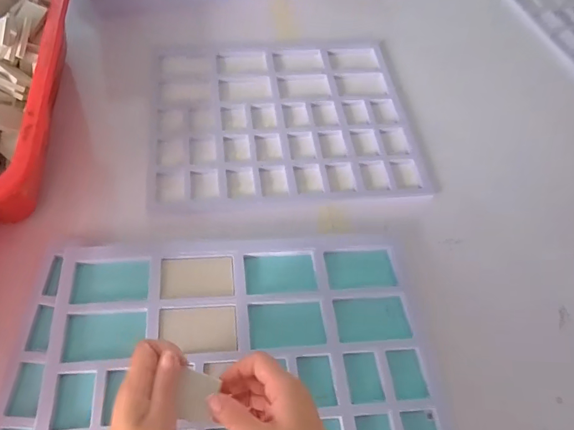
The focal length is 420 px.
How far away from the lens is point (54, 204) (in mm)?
554

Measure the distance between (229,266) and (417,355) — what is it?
244mm

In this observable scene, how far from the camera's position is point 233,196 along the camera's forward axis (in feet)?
1.964

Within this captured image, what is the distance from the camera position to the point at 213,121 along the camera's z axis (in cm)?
66.5

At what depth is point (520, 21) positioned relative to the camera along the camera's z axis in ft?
2.968

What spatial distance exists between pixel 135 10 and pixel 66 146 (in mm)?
300

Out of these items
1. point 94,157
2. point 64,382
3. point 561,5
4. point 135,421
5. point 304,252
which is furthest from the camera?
point 561,5

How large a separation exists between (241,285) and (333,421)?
0.180 meters

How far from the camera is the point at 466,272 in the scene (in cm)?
61.1

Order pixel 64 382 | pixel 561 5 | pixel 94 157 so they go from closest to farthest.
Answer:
pixel 64 382, pixel 94 157, pixel 561 5

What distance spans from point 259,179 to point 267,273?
0.531 feet

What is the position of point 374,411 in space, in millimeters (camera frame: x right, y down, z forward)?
(92, 211, 455)

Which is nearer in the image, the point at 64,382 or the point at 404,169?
the point at 64,382

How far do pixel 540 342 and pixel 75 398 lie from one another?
0.561m

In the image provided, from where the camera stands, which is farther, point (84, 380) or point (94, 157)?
point (94, 157)

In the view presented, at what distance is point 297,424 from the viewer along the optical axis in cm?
33.1

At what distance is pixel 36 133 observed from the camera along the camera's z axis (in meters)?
0.463

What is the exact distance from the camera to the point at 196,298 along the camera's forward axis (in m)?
0.493

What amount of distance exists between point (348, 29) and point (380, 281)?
0.773 m

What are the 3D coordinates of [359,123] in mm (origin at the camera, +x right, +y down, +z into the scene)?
(118, -152, 701)

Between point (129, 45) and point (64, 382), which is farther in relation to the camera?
point (129, 45)

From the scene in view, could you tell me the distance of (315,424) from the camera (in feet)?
1.108

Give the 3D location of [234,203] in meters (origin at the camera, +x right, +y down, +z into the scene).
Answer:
(-0.076, -0.016, 0.591)
